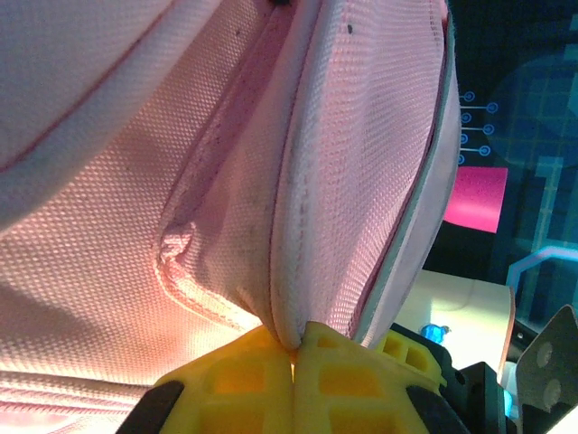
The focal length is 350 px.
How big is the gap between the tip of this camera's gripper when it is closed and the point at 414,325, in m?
0.451

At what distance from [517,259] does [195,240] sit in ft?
2.201

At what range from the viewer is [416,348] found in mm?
166

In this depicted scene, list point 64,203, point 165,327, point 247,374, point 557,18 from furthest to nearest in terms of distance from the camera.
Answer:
point 557,18
point 165,327
point 64,203
point 247,374

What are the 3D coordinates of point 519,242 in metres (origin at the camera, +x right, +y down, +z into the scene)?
(0.405, 0.046, 0.611)

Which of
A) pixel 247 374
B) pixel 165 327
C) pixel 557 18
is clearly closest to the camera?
pixel 247 374

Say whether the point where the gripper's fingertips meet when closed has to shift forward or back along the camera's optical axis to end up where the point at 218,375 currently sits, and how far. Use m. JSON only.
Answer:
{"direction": "back", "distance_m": 0.025}

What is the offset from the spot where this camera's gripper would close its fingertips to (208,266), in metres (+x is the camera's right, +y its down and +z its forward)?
(-0.025, -0.019, 0.012)

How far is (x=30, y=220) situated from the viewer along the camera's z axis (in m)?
0.087

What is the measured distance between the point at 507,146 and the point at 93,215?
67.6cm

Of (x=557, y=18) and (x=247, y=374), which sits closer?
(x=247, y=374)

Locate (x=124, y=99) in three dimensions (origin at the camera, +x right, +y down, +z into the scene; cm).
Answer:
(-4.2, -2.9, 8.8)

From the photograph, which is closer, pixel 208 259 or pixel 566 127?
pixel 208 259

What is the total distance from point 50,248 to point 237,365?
2.39 inches

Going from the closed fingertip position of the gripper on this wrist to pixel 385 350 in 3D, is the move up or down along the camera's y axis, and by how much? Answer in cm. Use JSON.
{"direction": "down", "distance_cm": 3.1}

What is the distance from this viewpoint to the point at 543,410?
0.121m

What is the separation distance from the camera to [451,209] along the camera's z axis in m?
0.464

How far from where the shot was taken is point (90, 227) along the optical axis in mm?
96

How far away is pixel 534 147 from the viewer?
1.915ft

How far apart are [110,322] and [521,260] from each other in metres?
0.688

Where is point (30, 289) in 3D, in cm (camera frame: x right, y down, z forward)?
(-6.9, 1.9, 9.2)

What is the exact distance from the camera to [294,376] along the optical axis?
0.066 metres

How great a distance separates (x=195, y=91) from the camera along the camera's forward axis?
0.104 metres

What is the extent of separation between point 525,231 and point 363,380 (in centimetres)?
66.7

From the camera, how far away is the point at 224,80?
4.23 inches

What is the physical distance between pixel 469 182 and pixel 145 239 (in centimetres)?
44.0

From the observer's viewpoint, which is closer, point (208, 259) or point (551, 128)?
point (208, 259)
